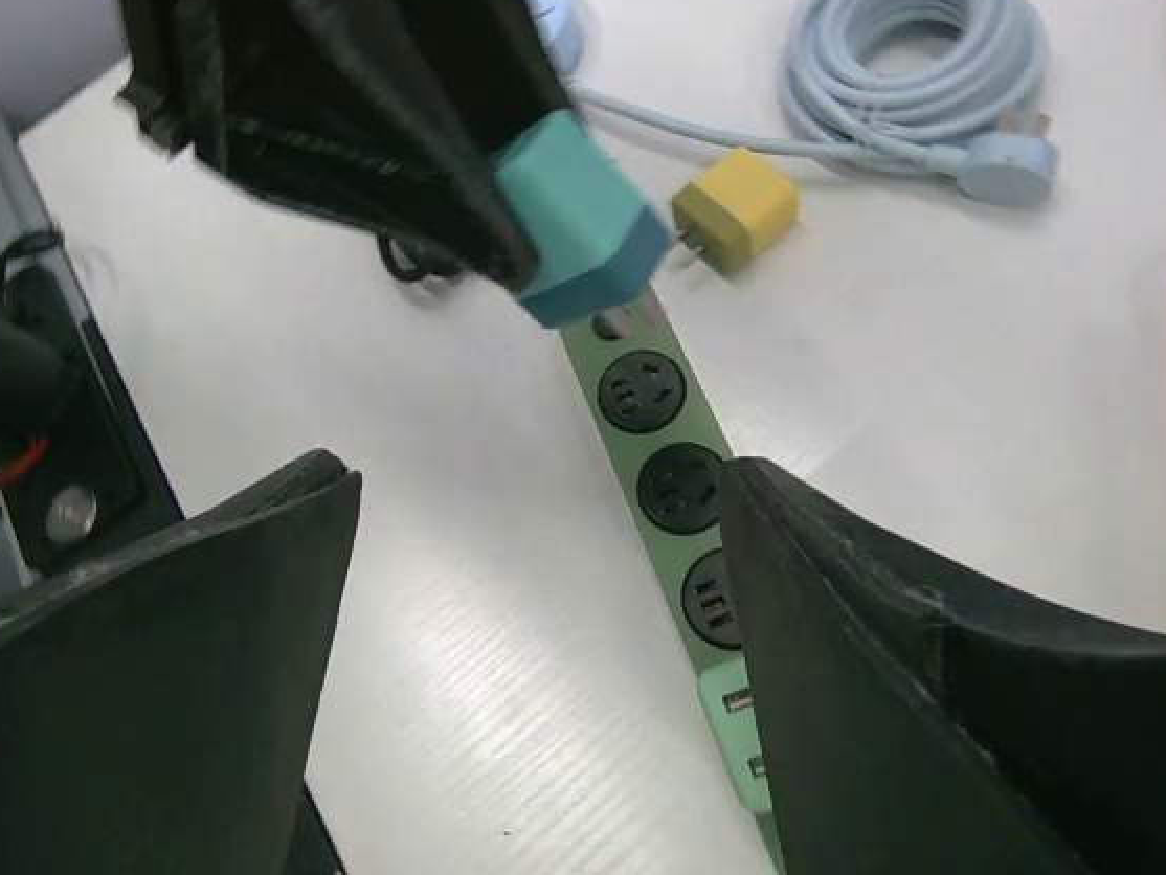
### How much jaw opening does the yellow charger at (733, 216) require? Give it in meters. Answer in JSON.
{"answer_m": 0.051}

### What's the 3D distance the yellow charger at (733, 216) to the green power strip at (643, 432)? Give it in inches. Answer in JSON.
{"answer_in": 4.3}

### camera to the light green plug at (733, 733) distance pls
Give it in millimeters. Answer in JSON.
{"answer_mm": 234}

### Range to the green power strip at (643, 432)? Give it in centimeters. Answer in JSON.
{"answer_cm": 33.3}

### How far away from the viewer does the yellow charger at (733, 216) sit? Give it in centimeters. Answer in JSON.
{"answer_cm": 36.5}

